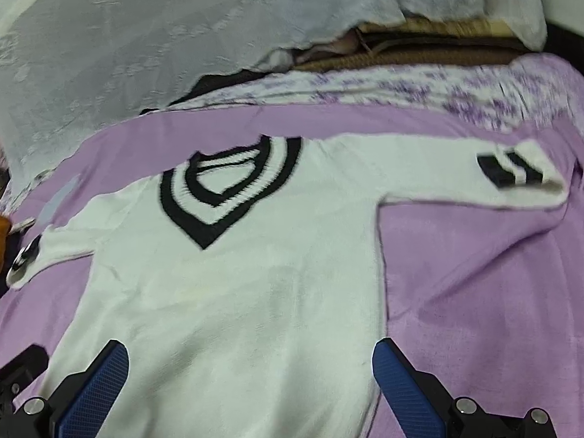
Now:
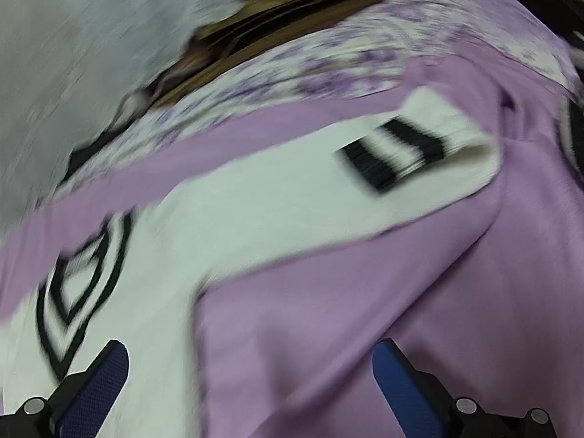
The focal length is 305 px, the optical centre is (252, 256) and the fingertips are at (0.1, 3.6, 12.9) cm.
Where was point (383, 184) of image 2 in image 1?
[503, 183]
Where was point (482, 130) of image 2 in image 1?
[561, 176]
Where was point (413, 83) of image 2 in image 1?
[525, 134]
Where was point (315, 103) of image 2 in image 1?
[458, 121]
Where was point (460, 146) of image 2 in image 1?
[548, 179]
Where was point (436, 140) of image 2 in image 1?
[535, 172]
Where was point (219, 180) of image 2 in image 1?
[384, 142]
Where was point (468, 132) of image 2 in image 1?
[554, 173]
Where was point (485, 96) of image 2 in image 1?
[566, 160]
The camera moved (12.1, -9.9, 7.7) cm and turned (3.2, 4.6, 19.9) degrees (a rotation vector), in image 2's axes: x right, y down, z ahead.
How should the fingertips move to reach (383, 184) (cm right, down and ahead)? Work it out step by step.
Match in image 1: (503, 183)
Lens distortion: too large to triangulate
Depth by eye ≈ 18.3 cm
Right of the camera ≈ 8.6 cm
Down from the camera ≈ -4.7 cm
Offset = (right, down, depth) - fingertips = (8.6, -4.7, 18.3) - (0.1, 3.6, 12.9) = (8.5, -8.3, 5.4) cm
Between the fingers? no
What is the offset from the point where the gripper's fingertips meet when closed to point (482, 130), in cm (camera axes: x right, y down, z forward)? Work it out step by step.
Match in image 1: (561, 176)
Lens distortion: too large to triangulate
Depth by eye ≈ 14.4 cm
Right of the camera ≈ 15.1 cm
Down from the camera ≈ -8.2 cm
Offset = (right, down, depth) - fingertips = (15.1, -8.2, 14.4) - (0.1, 3.6, 12.9) = (15.0, -11.8, 1.5) cm
Between the fingers? no
